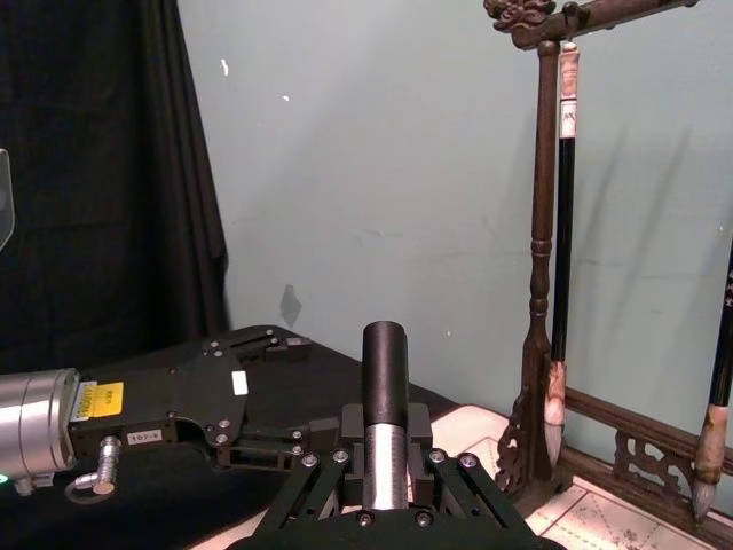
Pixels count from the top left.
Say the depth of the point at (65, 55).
roughly 71.4 cm
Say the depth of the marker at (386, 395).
roughly 16.1 cm
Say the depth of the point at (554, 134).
roughly 26.9 cm
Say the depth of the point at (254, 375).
roughly 60.6 cm
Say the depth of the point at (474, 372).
roughly 49.1 cm
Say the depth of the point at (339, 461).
roughly 14.2 cm
